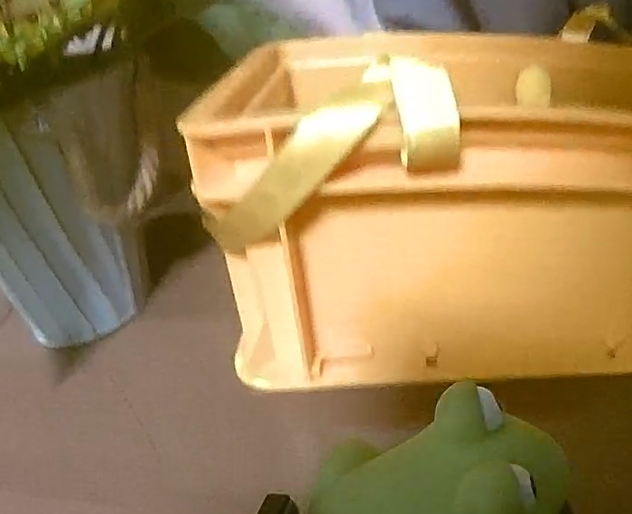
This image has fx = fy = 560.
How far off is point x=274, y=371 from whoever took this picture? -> 26.9 cm
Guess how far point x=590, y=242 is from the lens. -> 22.1 cm
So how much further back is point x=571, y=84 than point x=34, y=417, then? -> 4.5 cm
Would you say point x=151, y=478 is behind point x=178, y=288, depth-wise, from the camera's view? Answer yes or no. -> No
